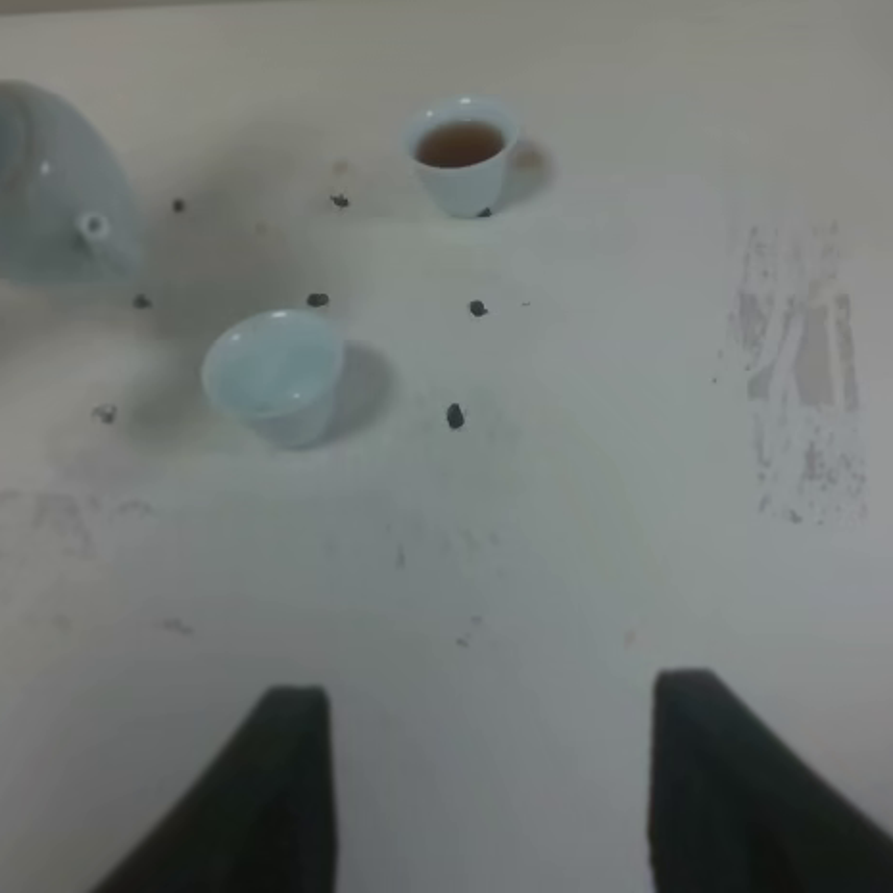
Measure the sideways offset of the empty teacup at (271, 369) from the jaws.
Left by 7.3 cm
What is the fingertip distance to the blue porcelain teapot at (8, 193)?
Around 35.2 cm
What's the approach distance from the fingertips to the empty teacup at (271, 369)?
Around 36.4 cm
